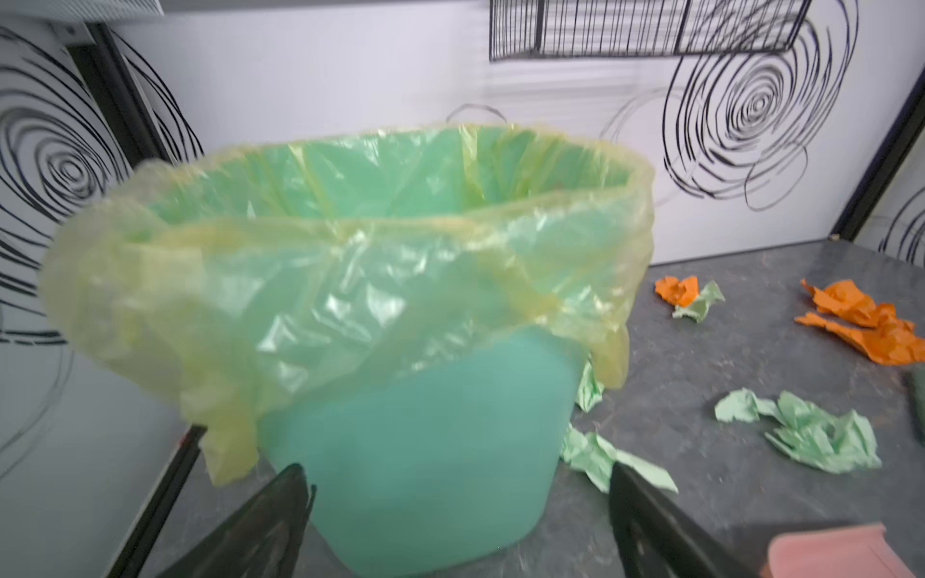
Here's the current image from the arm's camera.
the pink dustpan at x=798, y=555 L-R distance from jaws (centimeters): right: 25.2
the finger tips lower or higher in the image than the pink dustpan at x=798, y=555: higher
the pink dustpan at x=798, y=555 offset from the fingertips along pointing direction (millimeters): 67
